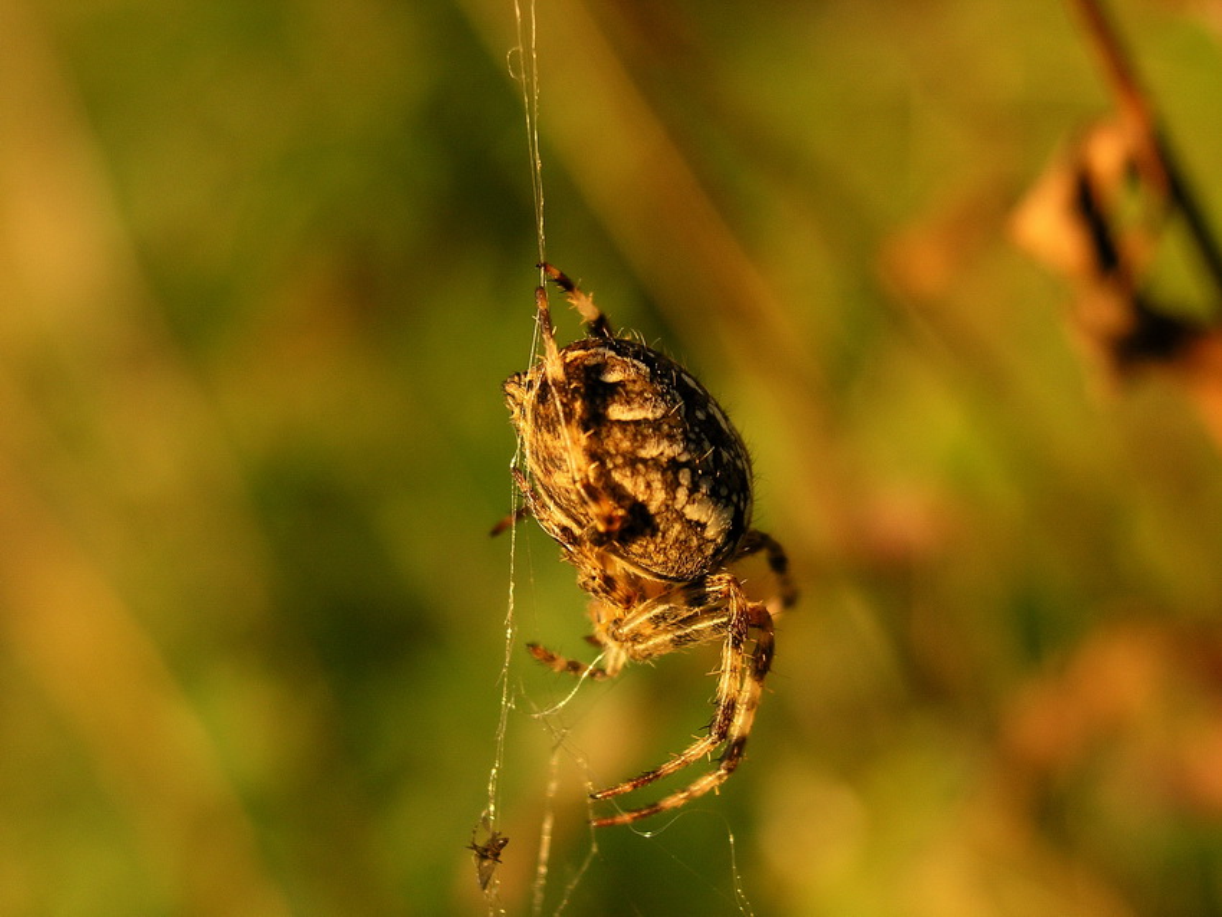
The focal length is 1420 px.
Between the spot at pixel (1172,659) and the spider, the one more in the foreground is the spider.
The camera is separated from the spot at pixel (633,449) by 2.4 in.
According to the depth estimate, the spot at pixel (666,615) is 2.7 in from the camera.
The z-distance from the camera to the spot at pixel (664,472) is 2.4 in.
